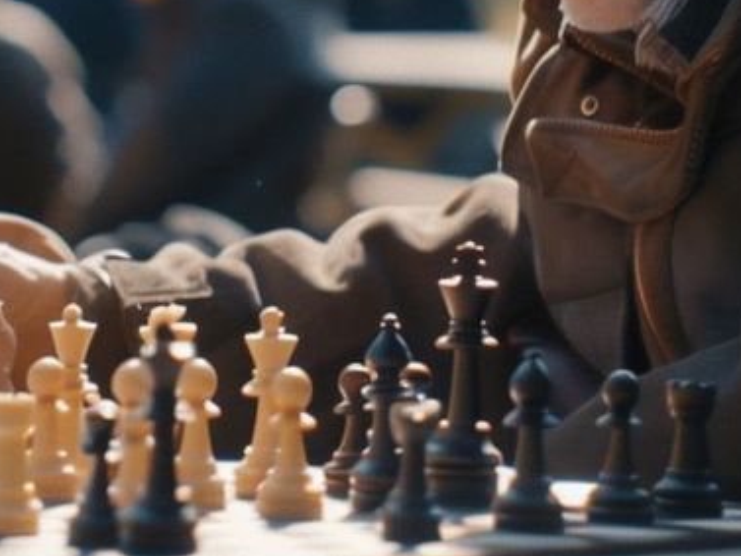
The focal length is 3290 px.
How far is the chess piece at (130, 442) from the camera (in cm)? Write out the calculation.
Endpoints: (129, 359), (133, 502)
Actual size ≈ 13.8 cm
Apparent size = √((133 - 129)² + (502 - 359)²) = 143 px
Distance = focal length · actual size / apparent size = 3290 · 13.8 / 143 = 317.5 cm
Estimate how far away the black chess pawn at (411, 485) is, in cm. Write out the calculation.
Endpoints: (408, 399), (410, 548)
Actual size ≈ 14.4 cm
Apparent size = √((410 - 408)² + (548 - 399)²) = 149 px
Distance = focal length · actual size / apparent size = 3290 · 14.4 / 149 = 318.0 cm
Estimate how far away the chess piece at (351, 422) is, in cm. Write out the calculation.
Endpoints: (360, 363), (338, 498)
Actual size ≈ 15.9 cm
Apparent size = √((360 - 338)² + (498 - 363)²) = 137 px
Distance = focal length · actual size / apparent size = 3290 · 15.9 / 137 = 381.8 cm
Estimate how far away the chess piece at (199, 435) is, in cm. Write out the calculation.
Endpoints: (192, 357), (207, 514)
Actual size ≈ 17.4 cm
Apparent size = √((207 - 192)² + (514 - 357)²) = 158 px
Distance = focal length · actual size / apparent size = 3290 · 17.4 / 158 = 362.3 cm
